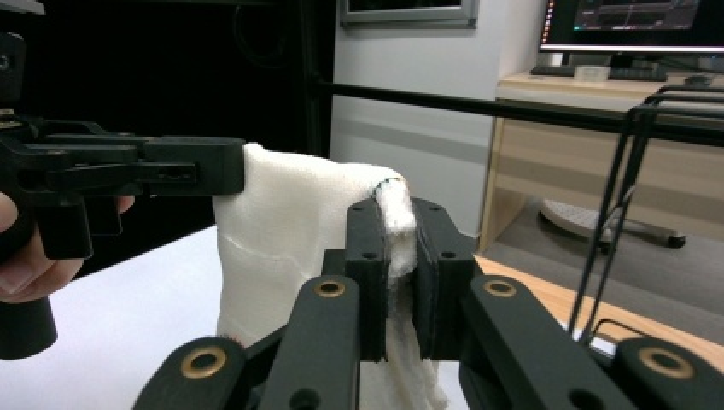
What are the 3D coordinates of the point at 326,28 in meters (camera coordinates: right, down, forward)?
(-0.141, -0.726, 1.522)

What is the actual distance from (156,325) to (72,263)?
0.259m

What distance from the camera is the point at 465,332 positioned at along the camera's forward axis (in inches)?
2.98

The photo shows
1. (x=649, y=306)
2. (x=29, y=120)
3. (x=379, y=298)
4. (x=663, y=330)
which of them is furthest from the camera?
(x=649, y=306)

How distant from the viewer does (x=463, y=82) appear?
1441 mm

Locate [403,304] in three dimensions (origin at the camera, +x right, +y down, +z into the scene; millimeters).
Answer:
(11, 26, 96)

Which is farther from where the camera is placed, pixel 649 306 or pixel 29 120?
pixel 649 306

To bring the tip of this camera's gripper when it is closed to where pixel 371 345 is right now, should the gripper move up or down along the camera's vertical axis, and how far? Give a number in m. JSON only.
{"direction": "down", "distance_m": 0.025}

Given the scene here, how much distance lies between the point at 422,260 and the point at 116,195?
0.139 m

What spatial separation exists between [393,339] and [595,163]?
1.442 m

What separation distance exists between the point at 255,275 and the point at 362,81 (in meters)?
1.677

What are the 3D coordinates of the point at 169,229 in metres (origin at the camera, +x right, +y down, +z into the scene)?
(-0.768, 0.101, 1.484)

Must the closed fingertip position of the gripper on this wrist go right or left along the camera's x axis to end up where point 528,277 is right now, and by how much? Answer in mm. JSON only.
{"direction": "right", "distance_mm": 225}

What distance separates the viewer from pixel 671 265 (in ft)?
5.109

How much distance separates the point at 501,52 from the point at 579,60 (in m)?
0.564

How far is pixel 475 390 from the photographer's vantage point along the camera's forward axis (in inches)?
2.78

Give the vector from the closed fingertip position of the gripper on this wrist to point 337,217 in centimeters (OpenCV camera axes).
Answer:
(-1.8, -0.1, 3.2)

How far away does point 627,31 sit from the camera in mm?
1405

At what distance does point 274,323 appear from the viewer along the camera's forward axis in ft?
0.593

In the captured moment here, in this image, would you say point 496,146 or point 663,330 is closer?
point 663,330

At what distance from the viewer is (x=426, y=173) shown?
5.574 ft

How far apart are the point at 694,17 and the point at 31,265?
183.3 cm

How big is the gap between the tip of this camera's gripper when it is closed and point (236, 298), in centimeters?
11.4

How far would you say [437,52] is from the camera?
146.2 centimetres

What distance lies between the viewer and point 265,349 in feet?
0.213

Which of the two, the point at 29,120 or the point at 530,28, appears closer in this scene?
the point at 29,120

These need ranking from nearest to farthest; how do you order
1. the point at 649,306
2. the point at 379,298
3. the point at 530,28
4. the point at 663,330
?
the point at 379,298 < the point at 663,330 < the point at 649,306 < the point at 530,28
